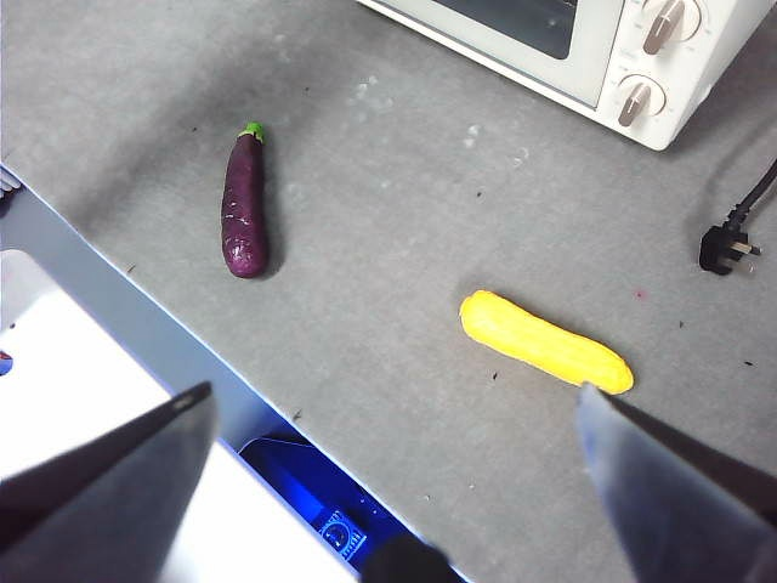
(1) what sideways move puts the gripper in line with the eggplant located at (244, 230)?
Solution: 129 millimeters to the left.
(2) Left of the end effector or right of it, where's the yellow vegetable located at (494, 322)?
Solution: Right.
(3) Along the approach direction, how far is the yellow vegetable located at (494, 322) past the fingertips?
Solution: 255 millimeters.
(4) Along the direction of approach, how far does the eggplant located at (244, 230) lie ahead of the tips?
Solution: 337 millimeters.
